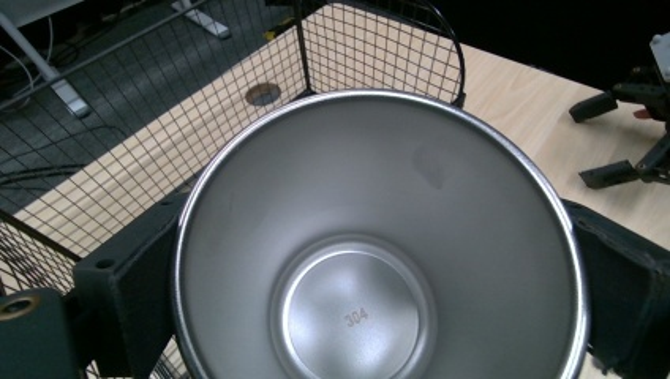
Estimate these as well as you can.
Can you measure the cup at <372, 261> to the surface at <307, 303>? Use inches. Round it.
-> 1 inch.
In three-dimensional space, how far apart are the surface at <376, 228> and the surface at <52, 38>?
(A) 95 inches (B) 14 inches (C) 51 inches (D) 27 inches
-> (A)
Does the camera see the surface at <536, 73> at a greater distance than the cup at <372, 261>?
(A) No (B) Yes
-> (B)
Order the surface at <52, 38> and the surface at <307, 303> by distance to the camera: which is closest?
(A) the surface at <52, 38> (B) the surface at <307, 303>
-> (B)
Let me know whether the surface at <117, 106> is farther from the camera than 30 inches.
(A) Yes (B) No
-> (A)
